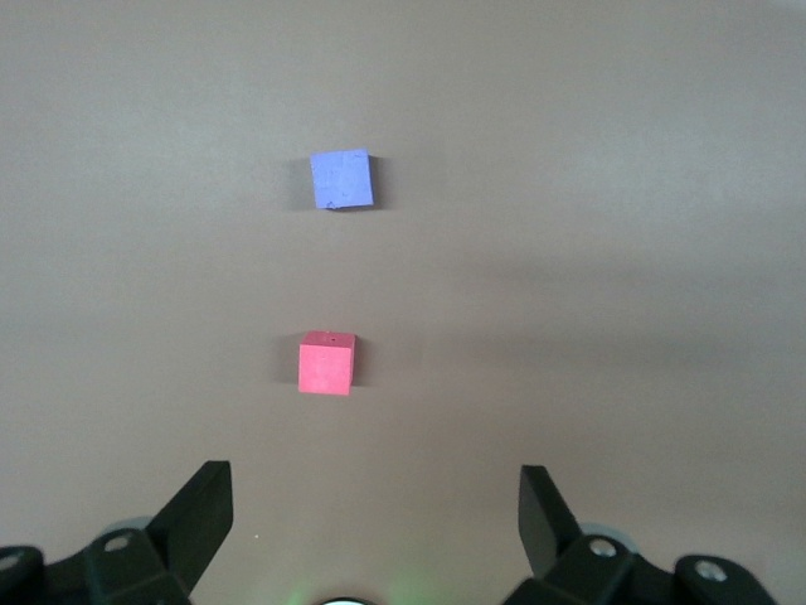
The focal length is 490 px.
In image terms, the vertical direction the pinkish-red cube at (326, 364) must move to reach the purple-blue cube at (341, 179) is up.
Compared with the pinkish-red cube at (326, 364), the jaws are further to the right in the image.
To come in line with the gripper, the purple-blue cube at (341, 179) has to travel across the image to the right.
